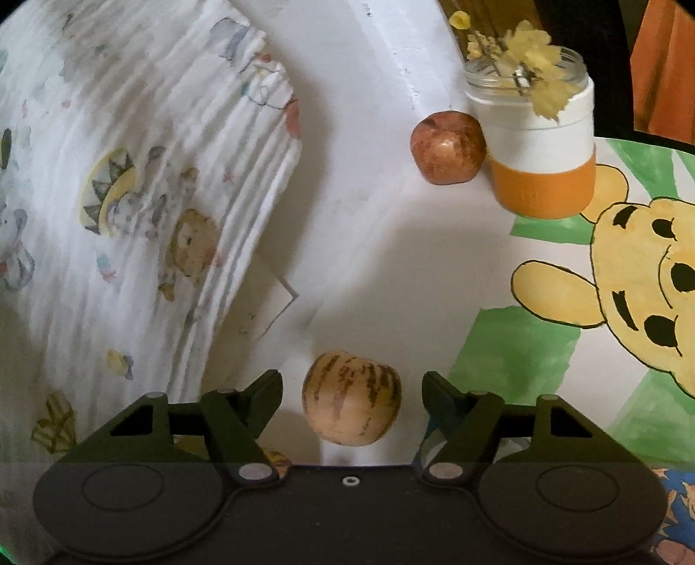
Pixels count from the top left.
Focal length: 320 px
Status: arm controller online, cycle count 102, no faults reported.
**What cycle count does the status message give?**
102 cycles

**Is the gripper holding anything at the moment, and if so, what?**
No, it doesn't appear to be

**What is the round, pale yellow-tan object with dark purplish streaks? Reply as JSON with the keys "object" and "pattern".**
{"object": "round fruit, possibly a pepino melon", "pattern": "dark streaks"}

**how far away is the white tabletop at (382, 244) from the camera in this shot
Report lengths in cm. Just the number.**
24.9

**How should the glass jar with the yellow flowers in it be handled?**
Grip it gently around its sides and keep it upright so that the glass doesn't break and the flowers don't fall out.

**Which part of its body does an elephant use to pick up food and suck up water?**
Its trunk

